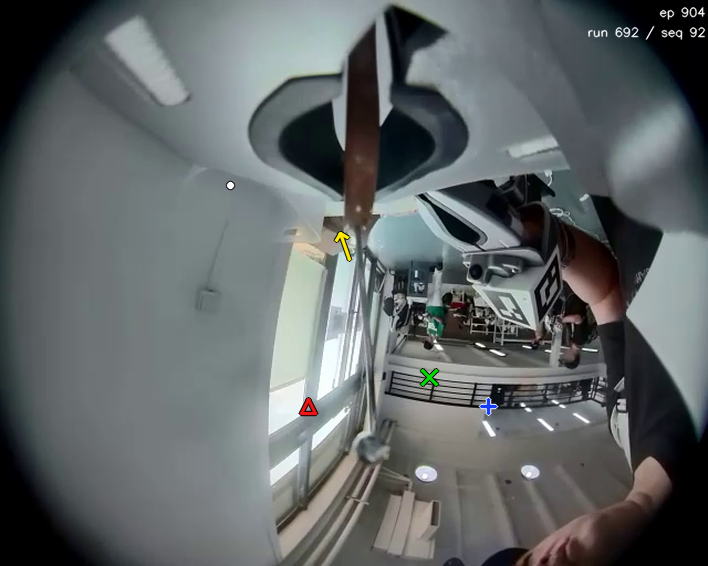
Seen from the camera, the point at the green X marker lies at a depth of 4.37 m.
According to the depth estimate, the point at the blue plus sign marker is 3.54 m from the camera.
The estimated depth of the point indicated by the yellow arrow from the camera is 0.95 m.
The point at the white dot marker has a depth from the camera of 0.56 m.
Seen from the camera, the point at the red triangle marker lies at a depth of 1.70 m.
